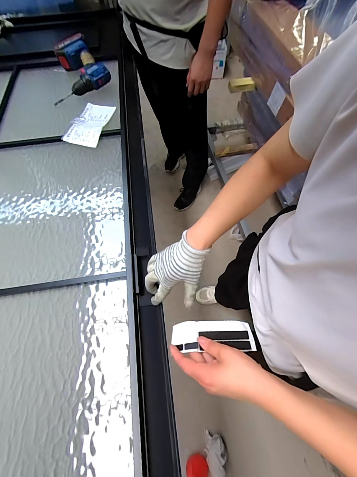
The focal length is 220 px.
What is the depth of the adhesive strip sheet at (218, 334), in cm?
36.2
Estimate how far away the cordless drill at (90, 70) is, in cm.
77.0
